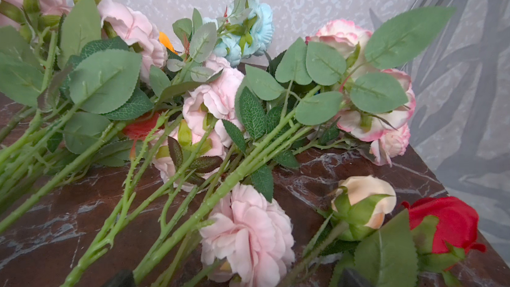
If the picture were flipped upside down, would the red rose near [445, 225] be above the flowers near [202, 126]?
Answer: Yes
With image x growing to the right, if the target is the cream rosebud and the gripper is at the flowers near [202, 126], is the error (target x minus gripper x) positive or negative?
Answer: Positive
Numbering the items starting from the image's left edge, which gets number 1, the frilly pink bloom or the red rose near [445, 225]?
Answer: The frilly pink bloom
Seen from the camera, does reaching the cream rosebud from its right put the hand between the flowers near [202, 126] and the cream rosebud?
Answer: No
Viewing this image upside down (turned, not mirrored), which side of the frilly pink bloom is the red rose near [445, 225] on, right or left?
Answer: Left
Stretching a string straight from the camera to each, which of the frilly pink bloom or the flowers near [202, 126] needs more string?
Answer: The flowers
